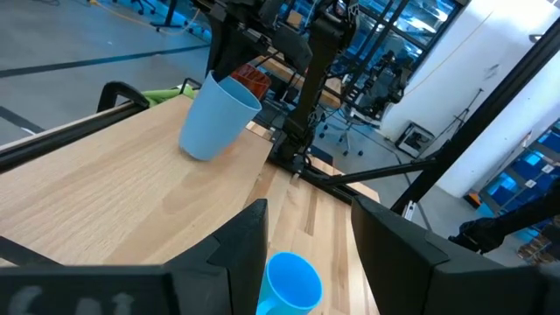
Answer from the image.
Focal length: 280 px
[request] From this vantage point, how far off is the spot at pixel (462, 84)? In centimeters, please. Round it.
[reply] The depth is 533 centimeters.
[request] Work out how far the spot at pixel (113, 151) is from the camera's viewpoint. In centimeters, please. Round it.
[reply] Depth: 33 centimeters.
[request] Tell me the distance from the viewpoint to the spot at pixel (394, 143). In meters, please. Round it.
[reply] I'd estimate 6.18 meters.
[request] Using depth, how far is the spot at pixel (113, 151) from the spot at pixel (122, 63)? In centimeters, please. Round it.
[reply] It's about 324 centimeters.
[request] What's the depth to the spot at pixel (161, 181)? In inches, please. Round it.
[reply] The camera is 13 inches from the spot at pixel (161, 181).
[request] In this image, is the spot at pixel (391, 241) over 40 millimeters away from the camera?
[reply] Yes.
